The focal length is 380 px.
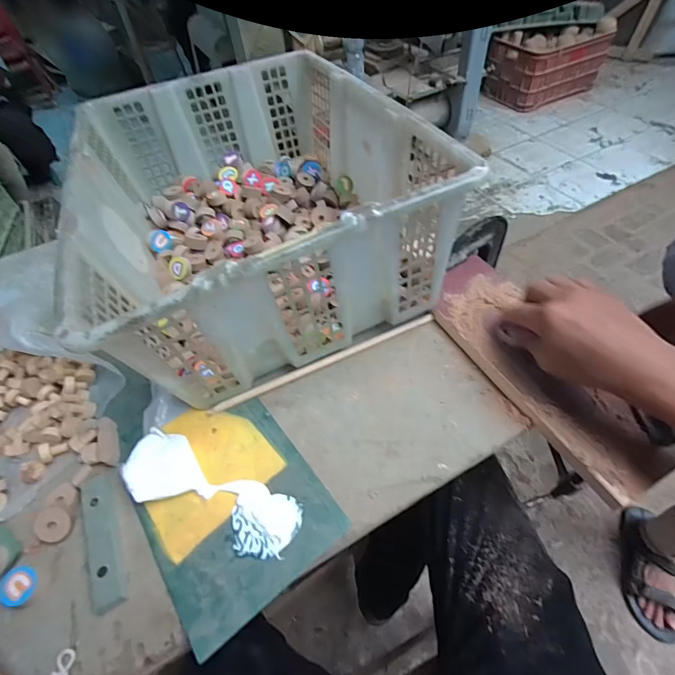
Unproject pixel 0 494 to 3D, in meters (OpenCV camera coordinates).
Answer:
(-0.316, 0.147, 0.351)

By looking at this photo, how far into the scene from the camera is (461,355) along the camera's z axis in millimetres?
419

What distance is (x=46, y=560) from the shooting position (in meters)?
0.328

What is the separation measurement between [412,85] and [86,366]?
1.968 m

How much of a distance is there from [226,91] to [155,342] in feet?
1.575

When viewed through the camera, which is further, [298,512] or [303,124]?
[303,124]

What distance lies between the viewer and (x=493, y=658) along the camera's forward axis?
38.4cm

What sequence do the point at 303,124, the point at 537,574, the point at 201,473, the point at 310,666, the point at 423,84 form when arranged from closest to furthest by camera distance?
1. the point at 201,473
2. the point at 537,574
3. the point at 310,666
4. the point at 303,124
5. the point at 423,84

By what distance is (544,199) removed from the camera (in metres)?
1.812

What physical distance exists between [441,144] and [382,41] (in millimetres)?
2235

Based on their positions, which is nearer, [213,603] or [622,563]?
[213,603]

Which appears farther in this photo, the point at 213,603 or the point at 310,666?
the point at 310,666

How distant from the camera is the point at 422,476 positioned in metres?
0.345

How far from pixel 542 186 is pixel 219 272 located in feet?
6.876

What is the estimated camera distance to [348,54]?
5.301ft

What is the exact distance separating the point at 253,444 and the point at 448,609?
305 millimetres

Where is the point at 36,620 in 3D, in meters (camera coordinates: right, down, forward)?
(-0.244, 0.230, 0.305)

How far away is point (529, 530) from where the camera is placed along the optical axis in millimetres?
435

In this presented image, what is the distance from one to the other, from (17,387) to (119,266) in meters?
0.182

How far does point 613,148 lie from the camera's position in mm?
2097

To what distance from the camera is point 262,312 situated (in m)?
0.329

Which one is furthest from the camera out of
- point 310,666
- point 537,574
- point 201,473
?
point 310,666

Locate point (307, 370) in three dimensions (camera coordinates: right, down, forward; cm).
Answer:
(-3.3, 3.6, 41.3)
